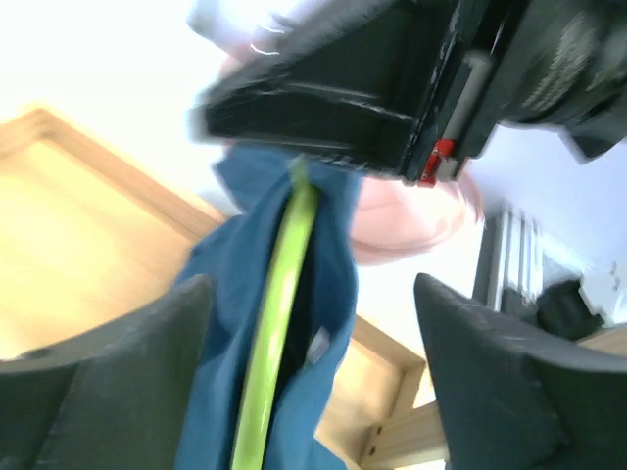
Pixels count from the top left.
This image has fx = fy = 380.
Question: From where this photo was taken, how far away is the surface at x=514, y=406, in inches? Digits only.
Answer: 3.0

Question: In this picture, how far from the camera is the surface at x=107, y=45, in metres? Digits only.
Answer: 0.605

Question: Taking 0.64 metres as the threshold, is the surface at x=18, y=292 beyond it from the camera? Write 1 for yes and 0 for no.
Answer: 0

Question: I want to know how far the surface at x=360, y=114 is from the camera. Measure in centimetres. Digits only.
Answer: 14.6

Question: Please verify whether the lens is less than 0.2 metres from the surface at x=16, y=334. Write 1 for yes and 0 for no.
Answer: 0

